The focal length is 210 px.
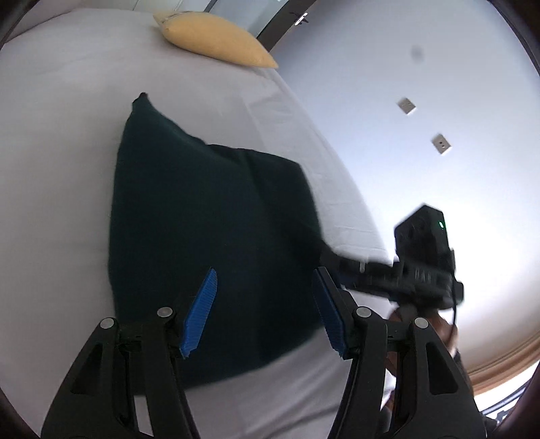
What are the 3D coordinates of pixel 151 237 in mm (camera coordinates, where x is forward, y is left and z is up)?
(195, 119, -19)

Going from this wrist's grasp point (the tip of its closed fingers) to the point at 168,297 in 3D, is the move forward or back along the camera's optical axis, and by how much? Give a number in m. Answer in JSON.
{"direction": "forward", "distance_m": 0.049}

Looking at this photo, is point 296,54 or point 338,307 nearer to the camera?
point 338,307

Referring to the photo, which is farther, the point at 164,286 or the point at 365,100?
the point at 365,100

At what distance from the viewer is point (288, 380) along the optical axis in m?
0.209

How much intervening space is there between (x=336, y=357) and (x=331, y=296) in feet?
0.845

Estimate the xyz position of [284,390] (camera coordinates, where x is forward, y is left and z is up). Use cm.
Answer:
(19.8, -2.3, -21.4)

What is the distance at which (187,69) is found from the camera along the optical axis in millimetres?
461

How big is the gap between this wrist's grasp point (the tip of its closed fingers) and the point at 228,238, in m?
0.123

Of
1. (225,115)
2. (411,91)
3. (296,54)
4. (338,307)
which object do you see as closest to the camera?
(338,307)

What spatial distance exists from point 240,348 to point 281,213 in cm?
19.1

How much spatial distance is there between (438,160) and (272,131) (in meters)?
1.195

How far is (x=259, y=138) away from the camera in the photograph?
461mm

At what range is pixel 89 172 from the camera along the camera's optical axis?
0.651 ft

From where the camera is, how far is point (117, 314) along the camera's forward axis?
0.151 meters

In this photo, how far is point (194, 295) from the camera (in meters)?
0.093

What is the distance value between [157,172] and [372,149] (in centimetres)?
150.9

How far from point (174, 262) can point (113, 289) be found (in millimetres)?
74

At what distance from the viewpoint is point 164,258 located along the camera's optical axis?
19.6cm

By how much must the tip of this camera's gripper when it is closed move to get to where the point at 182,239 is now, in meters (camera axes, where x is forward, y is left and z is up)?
(0.083, 0.090, 0.013)

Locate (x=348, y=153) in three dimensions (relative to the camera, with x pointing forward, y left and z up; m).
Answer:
(1.490, -0.644, 0.514)

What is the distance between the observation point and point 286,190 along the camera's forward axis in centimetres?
32.2

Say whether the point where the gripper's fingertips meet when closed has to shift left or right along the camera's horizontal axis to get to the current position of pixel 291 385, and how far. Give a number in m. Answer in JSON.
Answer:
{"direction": "right", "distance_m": 0.033}

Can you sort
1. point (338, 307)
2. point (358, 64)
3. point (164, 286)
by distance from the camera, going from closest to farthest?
1. point (338, 307)
2. point (164, 286)
3. point (358, 64)

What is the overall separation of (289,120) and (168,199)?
0.538 m

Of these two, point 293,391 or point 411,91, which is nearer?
point 293,391

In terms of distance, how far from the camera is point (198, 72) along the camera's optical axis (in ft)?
1.584
